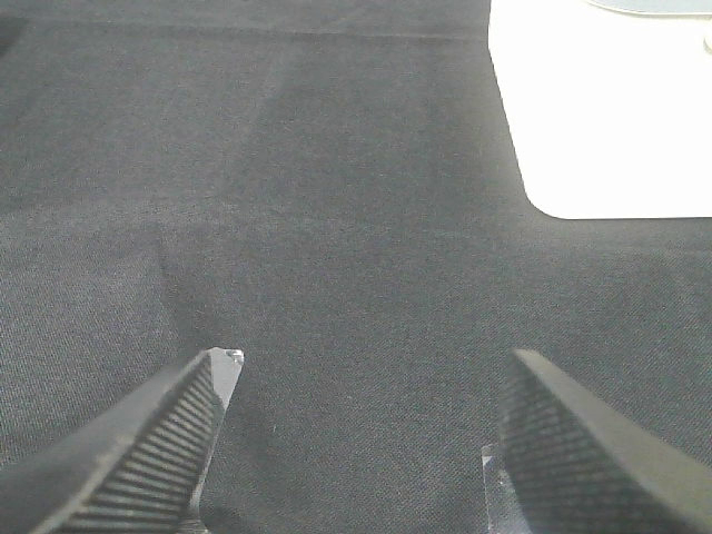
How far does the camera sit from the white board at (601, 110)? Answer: Looks like 37.8 cm.
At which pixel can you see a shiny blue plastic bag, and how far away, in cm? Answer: I can't answer that: there isn't a shiny blue plastic bag in the photo.
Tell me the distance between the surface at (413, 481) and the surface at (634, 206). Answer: Around 27.8 cm.
